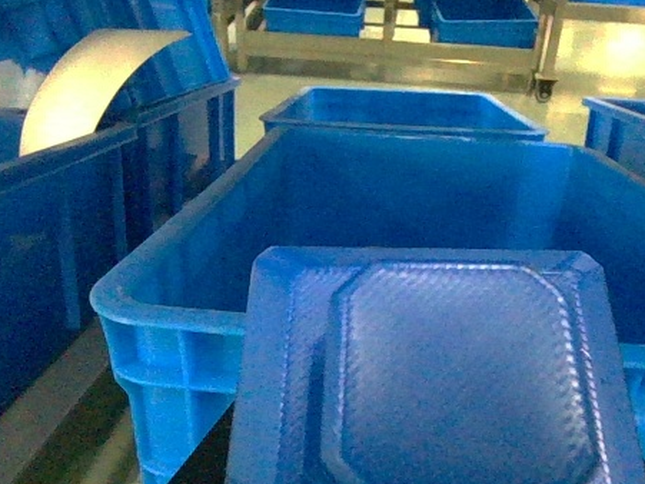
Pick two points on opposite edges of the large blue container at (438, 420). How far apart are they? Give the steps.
Physical size: about 4.4 cm
Edges: (235, 420), (631, 420)
Size in pixels = 631 - 235 = 396 px
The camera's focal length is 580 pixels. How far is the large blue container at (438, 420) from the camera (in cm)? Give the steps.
Depth = focal length * physical size / size in pixels = 580 * 4.4 / 396 = 6.4 cm
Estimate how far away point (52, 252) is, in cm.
45.4
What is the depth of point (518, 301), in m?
0.068
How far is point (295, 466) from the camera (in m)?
0.061
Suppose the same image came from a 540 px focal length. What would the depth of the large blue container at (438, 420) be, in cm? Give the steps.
Depth = focal length * physical size / size in pixels = 540 * 4.4 / 396 = 6.0 cm
